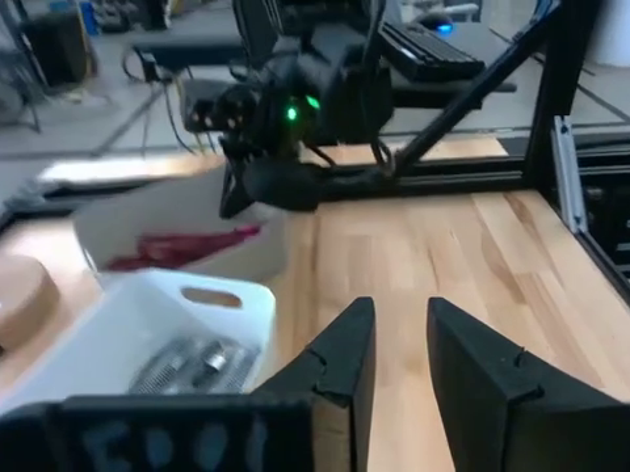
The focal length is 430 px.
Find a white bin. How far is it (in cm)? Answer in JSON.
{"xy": [171, 207], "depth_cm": 49.9}
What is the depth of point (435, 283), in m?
0.454
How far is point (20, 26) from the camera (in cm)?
329.2
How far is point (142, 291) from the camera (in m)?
0.359
